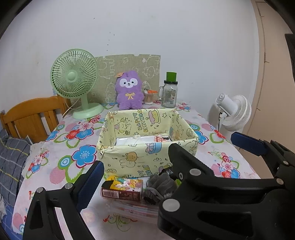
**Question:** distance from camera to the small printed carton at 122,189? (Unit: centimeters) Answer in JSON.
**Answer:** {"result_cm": 17.1}

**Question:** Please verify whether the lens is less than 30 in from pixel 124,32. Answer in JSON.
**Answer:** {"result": true}

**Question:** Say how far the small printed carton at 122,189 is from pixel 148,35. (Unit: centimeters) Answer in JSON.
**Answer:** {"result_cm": 70.9}

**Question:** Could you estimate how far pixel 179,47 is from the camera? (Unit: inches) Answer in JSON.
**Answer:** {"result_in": 23.6}

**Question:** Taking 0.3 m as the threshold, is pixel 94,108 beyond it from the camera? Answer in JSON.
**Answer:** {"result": true}

